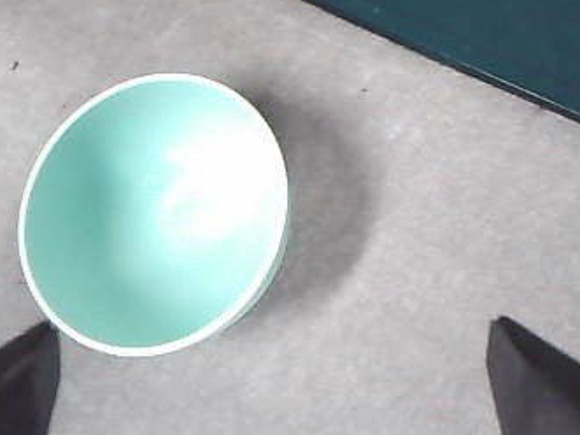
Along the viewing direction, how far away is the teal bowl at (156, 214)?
about 0.387 meters
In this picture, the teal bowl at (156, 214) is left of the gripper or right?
left
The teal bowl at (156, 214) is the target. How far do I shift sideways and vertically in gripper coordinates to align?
0.058 meters to the left, then 0.095 meters down
